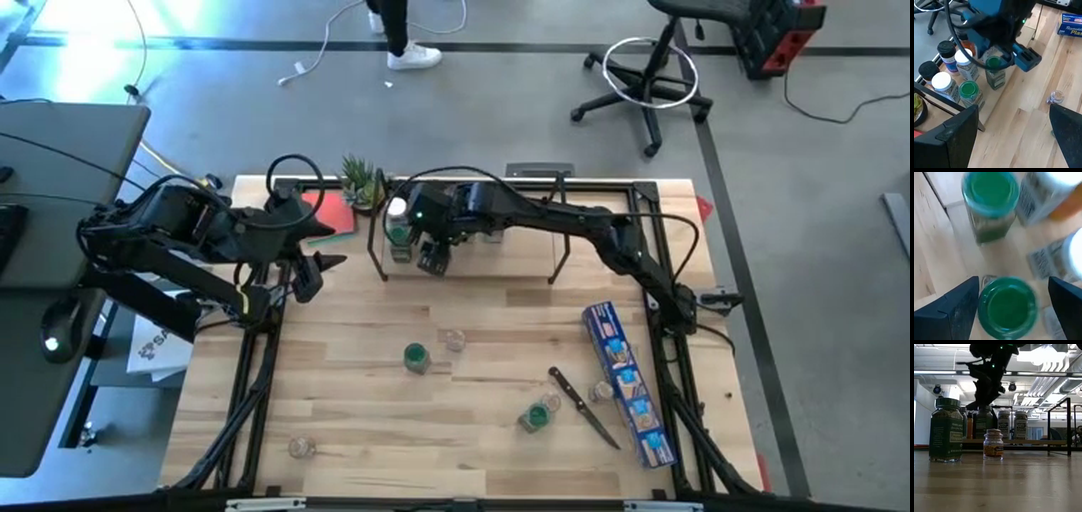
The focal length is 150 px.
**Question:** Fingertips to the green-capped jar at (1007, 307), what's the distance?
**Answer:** About 1.8 cm.

